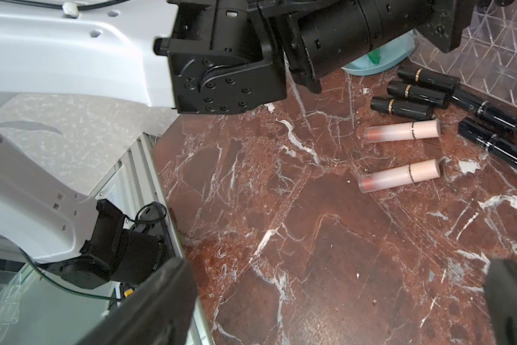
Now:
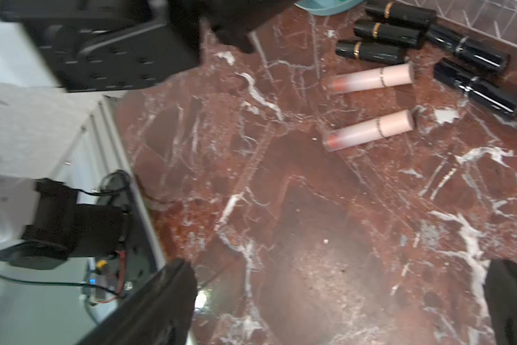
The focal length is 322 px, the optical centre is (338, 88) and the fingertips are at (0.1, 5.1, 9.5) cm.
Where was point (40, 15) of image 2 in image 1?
[185, 51]
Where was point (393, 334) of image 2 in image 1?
out of view
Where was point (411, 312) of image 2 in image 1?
[439, 343]
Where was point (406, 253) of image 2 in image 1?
[434, 288]
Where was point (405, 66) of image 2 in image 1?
[433, 122]
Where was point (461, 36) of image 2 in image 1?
[482, 100]
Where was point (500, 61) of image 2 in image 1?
[515, 123]
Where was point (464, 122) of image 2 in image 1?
[485, 173]
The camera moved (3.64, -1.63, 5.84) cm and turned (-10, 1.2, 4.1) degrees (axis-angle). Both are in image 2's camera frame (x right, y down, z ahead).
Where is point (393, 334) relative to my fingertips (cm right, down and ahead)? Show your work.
Same point in image 1: out of view, so can't triangulate
Depth ≈ 25.4 cm
Right of the camera ≈ 4.3 cm
Down from the camera ≈ 18.1 cm
From the fingertips = (right, down, depth) − fingertips = (4.3, 18.1, 25.4) − (0.1, 5.1, 9.5) = (4.2, 13.0, 15.9) cm
Between the fingers? no
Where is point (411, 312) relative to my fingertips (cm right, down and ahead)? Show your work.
Same point in image 1: (439, 343)
Lens distortion: small
Corrected for the turn = (439, 343) rotated by (10, -1.2, -4.1) degrees = (435, 254)
Shift in y = 254 − 312 = -58 px
Pixels from centre = 254 − 88 = 166 px
Depth = (focal length × move down − pixels from centre × move ahead) ÷ shift = (322 × (-1.63) − 166 × 5.84) ÷ (-58) = (-524.86 − 969.44) ÷ (-58) = -1494.3 ÷ (-58) = 25.8 cm
Right of the camera ≈ 5.9 cm
Down from the camera ≈ 16.8 cm
From the fingertips = (right, down, depth) − fingertips = (5.9, 16.8, 25.8) − (0.1, 5.1, 9.5) = (5.8, 11.7, 16.3) cm
Between the fingers? no
